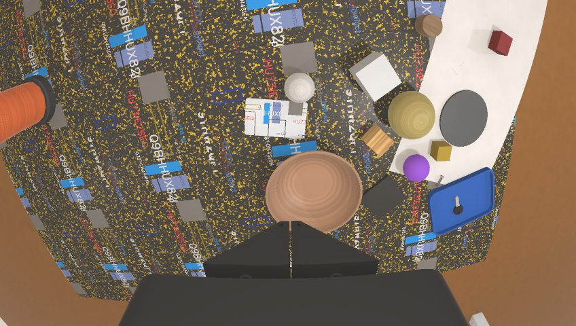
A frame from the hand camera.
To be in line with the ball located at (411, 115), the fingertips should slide 0.154 meters right.
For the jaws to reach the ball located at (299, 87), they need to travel 0.013 meters right, 0.038 meters up and 0.232 meters forward.
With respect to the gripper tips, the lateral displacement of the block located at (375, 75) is 0.107 meters right.
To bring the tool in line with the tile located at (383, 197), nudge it right.
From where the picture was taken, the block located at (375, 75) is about 0.343 meters away.
